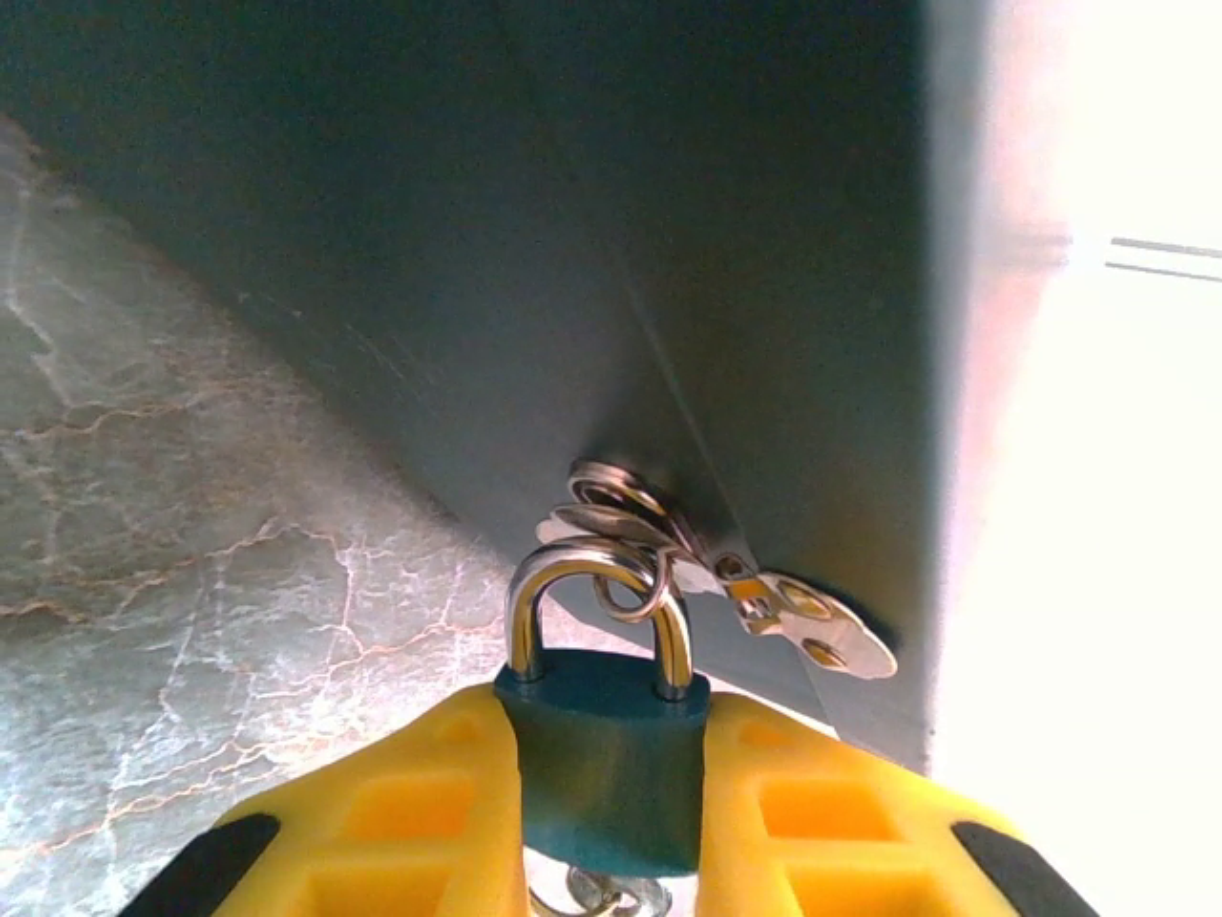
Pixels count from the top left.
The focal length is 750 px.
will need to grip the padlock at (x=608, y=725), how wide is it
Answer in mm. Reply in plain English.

To fit around the padlock at (x=608, y=725), the fingers should spread 23 mm.

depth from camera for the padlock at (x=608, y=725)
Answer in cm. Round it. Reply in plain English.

From the viewpoint of this photo, the padlock at (x=608, y=725) is 8 cm away.

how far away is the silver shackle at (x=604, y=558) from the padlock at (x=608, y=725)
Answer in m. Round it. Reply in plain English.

The vector from the padlock at (x=608, y=725) to the silver shackle at (x=604, y=558) has a length of 0.02 m.

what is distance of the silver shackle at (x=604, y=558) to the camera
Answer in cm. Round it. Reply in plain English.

The distance from the camera to the silver shackle at (x=604, y=558) is 8 cm.

